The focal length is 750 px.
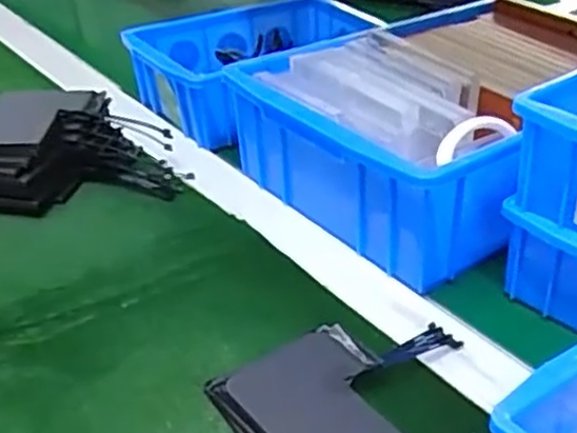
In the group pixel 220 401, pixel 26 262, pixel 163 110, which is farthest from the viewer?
pixel 163 110

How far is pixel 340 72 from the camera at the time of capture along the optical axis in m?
0.515

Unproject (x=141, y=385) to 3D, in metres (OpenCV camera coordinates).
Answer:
(-0.072, 0.084, 0.375)

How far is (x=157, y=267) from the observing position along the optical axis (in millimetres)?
456

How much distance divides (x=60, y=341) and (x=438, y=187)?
0.216 meters

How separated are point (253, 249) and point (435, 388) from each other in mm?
163

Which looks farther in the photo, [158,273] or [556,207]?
[158,273]

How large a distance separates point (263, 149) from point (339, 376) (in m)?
0.296

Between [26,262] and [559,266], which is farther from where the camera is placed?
[26,262]

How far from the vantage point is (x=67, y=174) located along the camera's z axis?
0.539 meters

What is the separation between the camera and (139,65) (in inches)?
24.28

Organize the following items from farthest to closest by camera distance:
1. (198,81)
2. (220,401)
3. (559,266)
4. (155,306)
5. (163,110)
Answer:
(163,110)
(198,81)
(155,306)
(559,266)
(220,401)

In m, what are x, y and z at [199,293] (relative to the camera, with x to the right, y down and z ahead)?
(-0.051, 0.045, 0.440)

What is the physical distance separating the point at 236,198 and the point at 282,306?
0.134m

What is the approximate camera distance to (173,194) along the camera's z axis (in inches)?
21.27

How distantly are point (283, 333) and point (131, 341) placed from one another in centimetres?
8.1

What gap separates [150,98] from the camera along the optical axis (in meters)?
0.655

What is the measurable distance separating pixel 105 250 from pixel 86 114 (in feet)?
0.386

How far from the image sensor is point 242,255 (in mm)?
470

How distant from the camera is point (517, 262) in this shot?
0.405 metres

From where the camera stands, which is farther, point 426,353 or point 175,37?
point 175,37

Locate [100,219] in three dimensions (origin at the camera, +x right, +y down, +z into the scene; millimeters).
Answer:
(-123, 3, 513)

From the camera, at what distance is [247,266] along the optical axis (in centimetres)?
46.2
